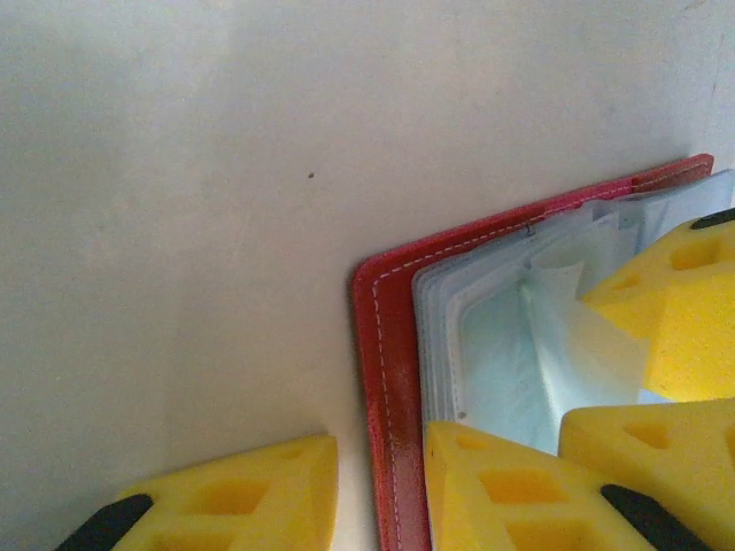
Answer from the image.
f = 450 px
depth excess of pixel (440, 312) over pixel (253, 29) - 0.026 meters
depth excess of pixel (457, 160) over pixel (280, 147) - 0.021 meters
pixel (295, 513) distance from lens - 0.062 meters
